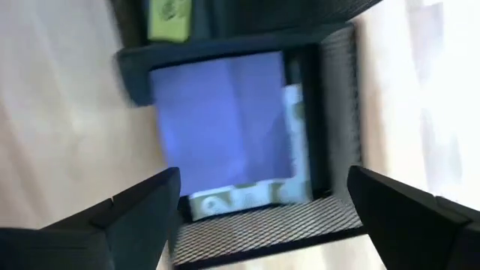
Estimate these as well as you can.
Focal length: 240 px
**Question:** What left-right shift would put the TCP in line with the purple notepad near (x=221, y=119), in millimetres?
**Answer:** 24 millimetres to the left

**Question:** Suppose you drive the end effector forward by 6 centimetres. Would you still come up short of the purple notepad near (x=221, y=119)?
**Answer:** No

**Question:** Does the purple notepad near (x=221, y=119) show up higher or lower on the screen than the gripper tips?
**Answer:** Higher

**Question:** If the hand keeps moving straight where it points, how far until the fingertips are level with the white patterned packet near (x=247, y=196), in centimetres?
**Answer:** 4.8 centimetres

